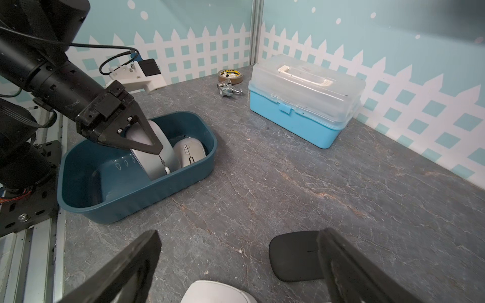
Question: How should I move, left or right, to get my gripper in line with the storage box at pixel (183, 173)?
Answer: left

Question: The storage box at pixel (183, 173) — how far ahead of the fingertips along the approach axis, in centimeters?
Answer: around 17.0cm

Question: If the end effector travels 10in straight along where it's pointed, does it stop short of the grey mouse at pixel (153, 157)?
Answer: no

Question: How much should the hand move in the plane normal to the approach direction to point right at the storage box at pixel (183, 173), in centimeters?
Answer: left: 9.4cm, down: 7.3cm

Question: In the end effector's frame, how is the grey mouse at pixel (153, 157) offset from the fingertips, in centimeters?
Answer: left: 14.3cm, down: 5.1cm, forward: 17.9cm

